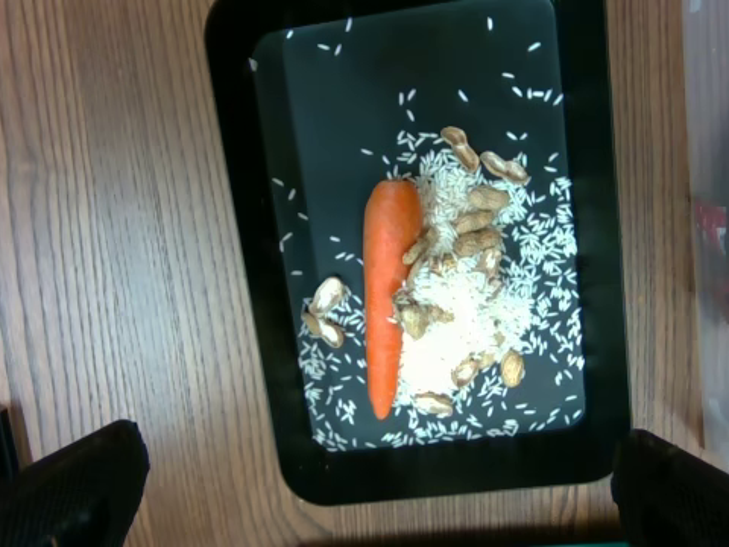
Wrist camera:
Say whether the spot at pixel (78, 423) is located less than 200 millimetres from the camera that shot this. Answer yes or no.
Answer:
no
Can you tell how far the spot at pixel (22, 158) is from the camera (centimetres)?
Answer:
I'd estimate 29.6 centimetres.
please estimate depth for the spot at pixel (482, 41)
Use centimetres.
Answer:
The camera is 26.1 centimetres from the spot at pixel (482, 41).
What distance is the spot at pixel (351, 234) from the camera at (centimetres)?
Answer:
28.3 centimetres, roughly.
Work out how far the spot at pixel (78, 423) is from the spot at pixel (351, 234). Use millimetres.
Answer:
About 215 millimetres, straight-line.
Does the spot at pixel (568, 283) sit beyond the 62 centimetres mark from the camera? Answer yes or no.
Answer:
no
